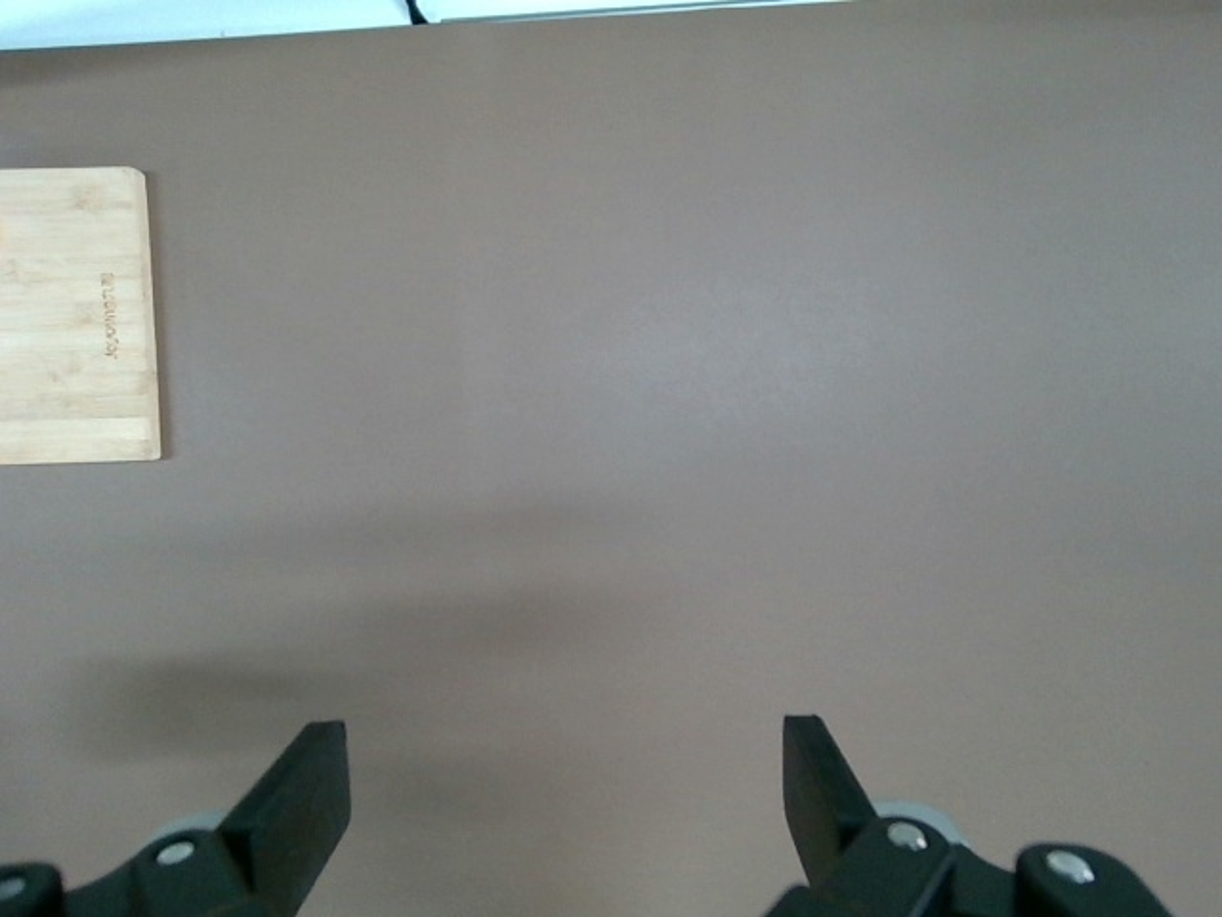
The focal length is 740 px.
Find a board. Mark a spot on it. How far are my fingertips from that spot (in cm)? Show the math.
Where the fingertips would meet: at (567, 730), depth ≈ 16.4 cm
Board: at (79, 342), depth ≈ 60.4 cm
Forward = object depth − fingertip depth = 60.4 − 16.4 = 44.0 cm
Right of the fingertips ≈ -43.2 cm
Down from the fingertips ≈ -15.8 cm
Total distance = √(forward² + right² + down²) = √(44.0² + (-43.2)² + (-15.8)²) = 63.7 cm
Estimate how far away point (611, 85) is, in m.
0.604
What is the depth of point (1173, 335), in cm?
61.3
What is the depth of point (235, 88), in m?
0.606
